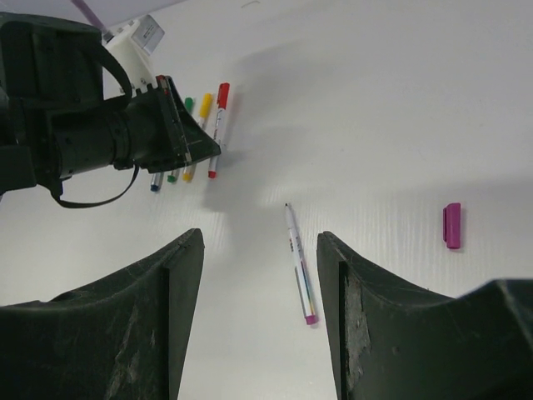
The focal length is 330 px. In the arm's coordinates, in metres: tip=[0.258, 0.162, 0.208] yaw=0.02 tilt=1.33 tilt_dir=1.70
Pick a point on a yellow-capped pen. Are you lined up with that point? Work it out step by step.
Yellow-capped pen: pixel (187, 175)
Spot straight below the gripper: (356, 293)
Gap right in the picture ≈ -0.214 m
Gap up in the picture ≈ 0.168 m
Picture right, in the arm's axes = (cos(yaw), sin(yaw)) = (cos(0.02), sin(0.02)) = (1.000, 0.020)
Picture up, in the arm's axes = (-sin(yaw), cos(yaw)) = (-0.020, 1.000)
Move = gap right * picture right + gap up * picture up = -0.214 * (1.000, 0.020) + 0.168 * (-0.020, 1.000) = (-0.217, 0.164) m
Target = tip + move = (0.258, 0.162) + (-0.217, 0.164) = (0.041, 0.326) m
Length of the move = sqrt((-0.217)^2 + 0.164^2) = 0.272 m
Lined up (within 0.02 m)? 0.272 >= 0.02, so no
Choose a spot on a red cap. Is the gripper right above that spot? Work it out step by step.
Red cap: pixel (225, 87)
Spot straight below the gripper: (356, 293)
Gap right in the picture ≈ -0.158 m
Gap up in the picture ≈ 0.300 m
Picture right, in the arm's axes = (cos(yaw), sin(yaw)) = (cos(0.02), sin(0.02)) = (1.000, 0.020)
Picture up, in the arm's axes = (-sin(yaw), cos(yaw)) = (-0.020, 1.000)
Move = gap right * picture right + gap up * picture up = -0.158 * (1.000, 0.020) + 0.300 * (-0.020, 1.000) = (-0.164, 0.297) m
Target = tip + move = (0.258, 0.162) + (-0.164, 0.297) = (0.094, 0.459) m
Length of the move = sqrt((-0.164)^2 + 0.297^2) = 0.339 m
Lined up (within 0.02 m)? 0.339 >= 0.02, so no
